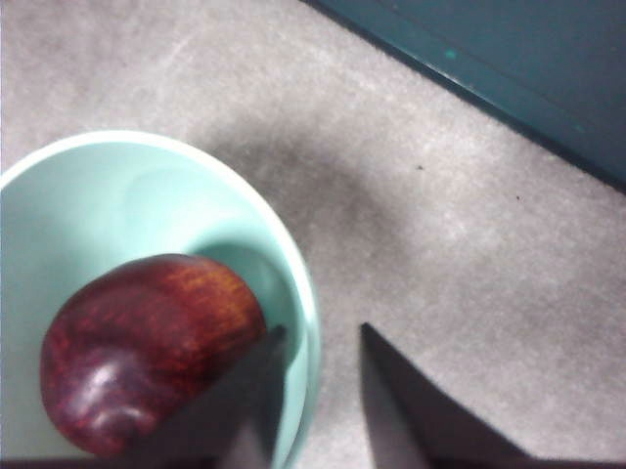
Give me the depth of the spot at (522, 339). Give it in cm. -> 14.9 cm
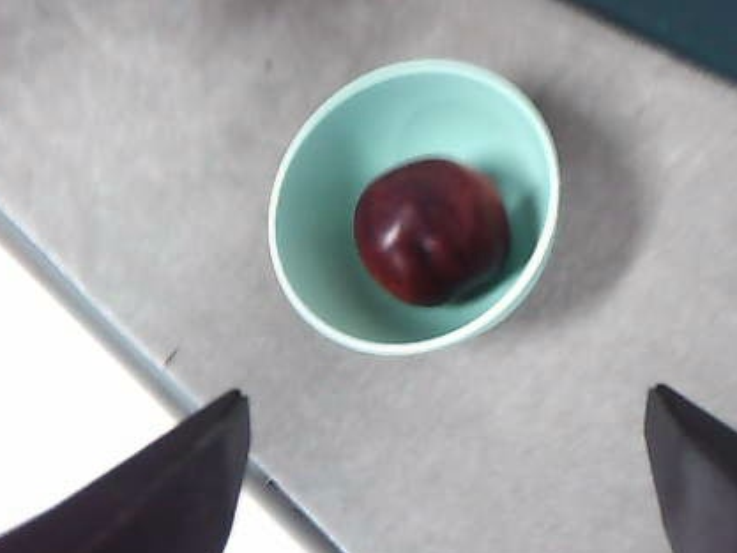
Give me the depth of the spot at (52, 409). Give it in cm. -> 42.1 cm
